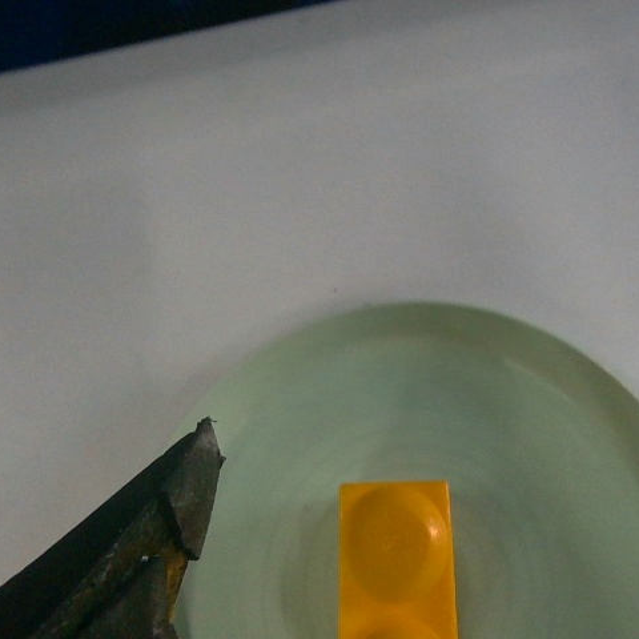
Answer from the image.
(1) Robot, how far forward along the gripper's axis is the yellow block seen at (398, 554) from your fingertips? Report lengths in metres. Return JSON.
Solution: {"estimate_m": 0.012}
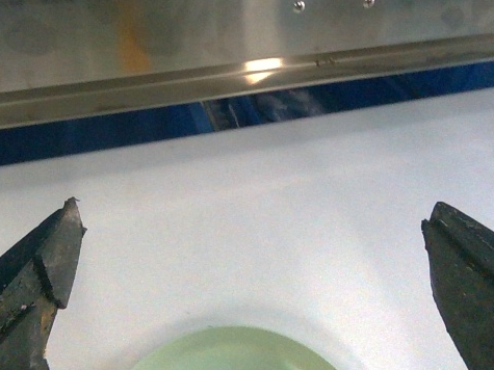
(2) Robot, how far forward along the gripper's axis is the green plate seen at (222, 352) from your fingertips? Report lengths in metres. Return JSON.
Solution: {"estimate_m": 0.086}
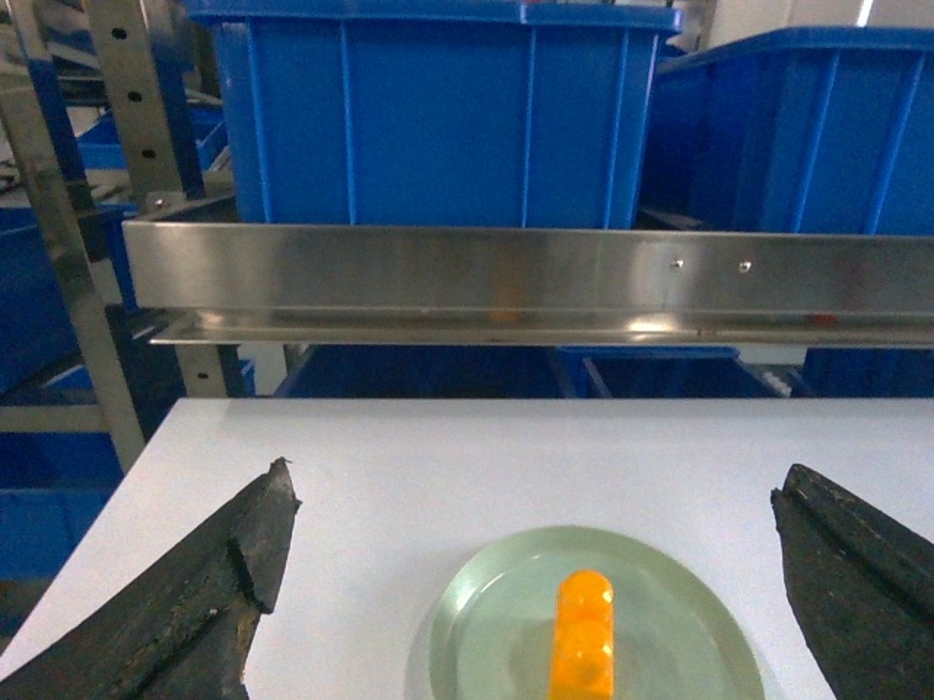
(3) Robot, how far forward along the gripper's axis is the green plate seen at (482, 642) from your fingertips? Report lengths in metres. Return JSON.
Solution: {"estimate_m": 0.140}
